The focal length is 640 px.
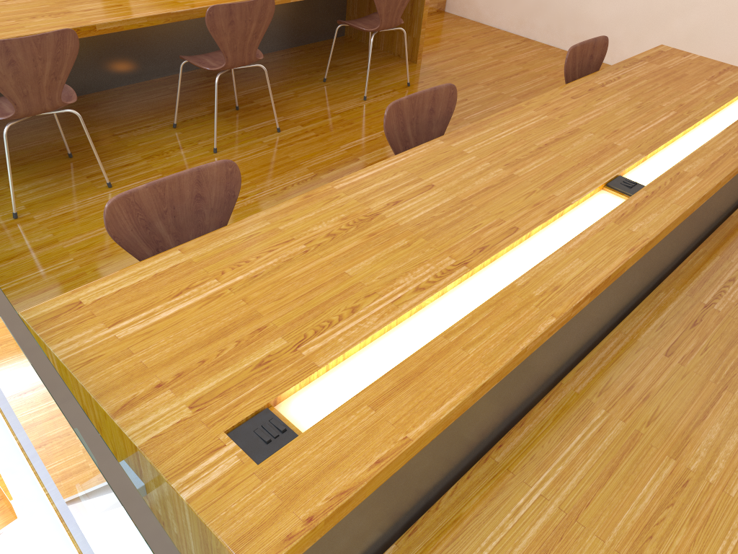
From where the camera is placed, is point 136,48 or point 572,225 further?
point 136,48

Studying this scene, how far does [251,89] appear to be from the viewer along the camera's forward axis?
12.7 ft

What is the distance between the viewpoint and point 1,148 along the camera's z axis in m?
3.04

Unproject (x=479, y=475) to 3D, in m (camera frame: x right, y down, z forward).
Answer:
(0.25, 0.45, 1.44)

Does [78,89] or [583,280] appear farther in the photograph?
[78,89]

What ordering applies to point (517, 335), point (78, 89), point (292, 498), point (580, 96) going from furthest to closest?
point (78, 89) → point (580, 96) → point (517, 335) → point (292, 498)

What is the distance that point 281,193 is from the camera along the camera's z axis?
115 inches

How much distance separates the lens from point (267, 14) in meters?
3.04

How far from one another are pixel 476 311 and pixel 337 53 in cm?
358

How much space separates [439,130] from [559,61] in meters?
2.96

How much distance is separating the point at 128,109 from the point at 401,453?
3038mm

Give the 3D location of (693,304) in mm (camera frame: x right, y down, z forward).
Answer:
(1031, 86, 2029)

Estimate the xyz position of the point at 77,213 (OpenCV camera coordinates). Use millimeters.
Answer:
(-1214, -263, 2661)

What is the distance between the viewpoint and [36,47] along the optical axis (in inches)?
92.2

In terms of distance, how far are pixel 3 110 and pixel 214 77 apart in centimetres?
163

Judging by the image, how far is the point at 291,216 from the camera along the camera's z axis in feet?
5.45

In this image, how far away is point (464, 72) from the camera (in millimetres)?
4443

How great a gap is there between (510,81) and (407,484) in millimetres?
3709

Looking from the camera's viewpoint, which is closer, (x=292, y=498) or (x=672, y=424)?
(x=292, y=498)

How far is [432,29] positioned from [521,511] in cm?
459

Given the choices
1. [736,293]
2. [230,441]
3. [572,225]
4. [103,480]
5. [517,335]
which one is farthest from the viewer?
[736,293]

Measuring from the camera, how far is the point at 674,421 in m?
1.62

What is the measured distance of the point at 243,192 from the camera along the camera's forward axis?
291cm
